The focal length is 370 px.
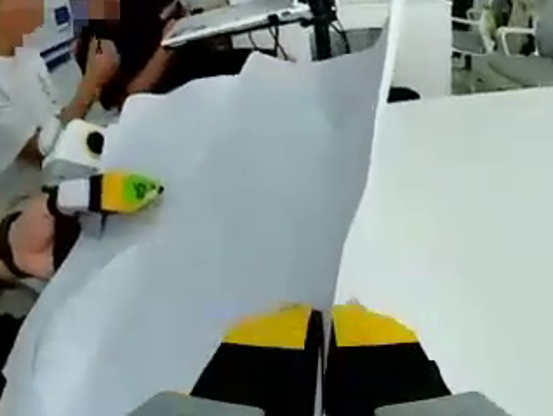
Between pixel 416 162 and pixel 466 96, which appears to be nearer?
pixel 416 162

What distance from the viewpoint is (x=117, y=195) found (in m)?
0.250

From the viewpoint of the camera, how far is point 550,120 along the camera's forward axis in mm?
414

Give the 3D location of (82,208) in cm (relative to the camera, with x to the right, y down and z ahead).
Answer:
(-14.9, 0.6, 25.4)

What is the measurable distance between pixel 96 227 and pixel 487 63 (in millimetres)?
2326

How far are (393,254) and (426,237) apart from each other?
0.118 ft

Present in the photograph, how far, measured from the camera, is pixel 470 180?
1.144 feet

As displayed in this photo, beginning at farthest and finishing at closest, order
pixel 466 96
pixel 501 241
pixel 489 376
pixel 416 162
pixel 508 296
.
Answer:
pixel 466 96 > pixel 416 162 > pixel 501 241 > pixel 508 296 > pixel 489 376

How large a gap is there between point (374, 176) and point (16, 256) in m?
0.392

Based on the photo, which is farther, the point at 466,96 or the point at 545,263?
the point at 466,96

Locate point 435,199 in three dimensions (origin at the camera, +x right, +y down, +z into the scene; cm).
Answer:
(15.5, -0.5, 33.7)

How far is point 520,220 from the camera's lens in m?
0.285

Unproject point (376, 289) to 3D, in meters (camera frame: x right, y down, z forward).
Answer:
(0.074, 0.064, 0.267)

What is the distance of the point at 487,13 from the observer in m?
1.780

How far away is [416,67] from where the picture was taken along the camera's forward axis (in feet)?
6.027

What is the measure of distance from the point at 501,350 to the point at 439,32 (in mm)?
1969

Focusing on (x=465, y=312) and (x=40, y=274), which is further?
(x=40, y=274)

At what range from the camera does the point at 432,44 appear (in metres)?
1.741

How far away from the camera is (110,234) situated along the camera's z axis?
28.3cm

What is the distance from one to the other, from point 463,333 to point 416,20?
189.4cm

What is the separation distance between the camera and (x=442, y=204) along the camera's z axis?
32.8 centimetres

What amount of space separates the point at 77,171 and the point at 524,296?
0.400 m

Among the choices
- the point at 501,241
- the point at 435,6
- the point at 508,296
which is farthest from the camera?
the point at 435,6
